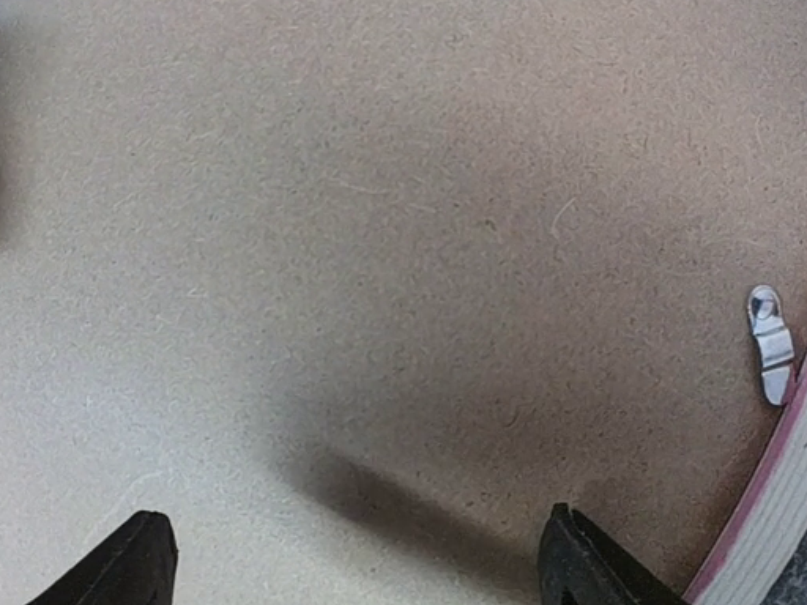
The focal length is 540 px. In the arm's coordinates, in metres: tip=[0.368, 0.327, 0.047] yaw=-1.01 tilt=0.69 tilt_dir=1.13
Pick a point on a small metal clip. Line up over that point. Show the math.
Small metal clip: at (771, 333)
Where the gripper would land: (397, 512)
Error right in the image ≈ 0.081 m
Error up in the image ≈ 0.038 m
Image right, in the arm's axes = (cos(yaw), sin(yaw)) = (cos(-1.01), sin(-1.01)) = (0.532, -0.847)
Image up, in the arm's axes = (-sin(yaw), cos(yaw)) = (0.847, 0.532)
Move = error right × image right + error up × image up = 0.081 × (0.532, -0.847) + 0.038 × (0.847, 0.532) = (0.075, -0.048) m
Target = tip + move = (0.368, 0.327) + (0.075, -0.048) = (0.443, 0.279) m
Length of the move = √(0.075² + (-0.048)²) = 0.089 m
Lined up already (within 0.02 m)? 0.089 ≥ 0.02, so no
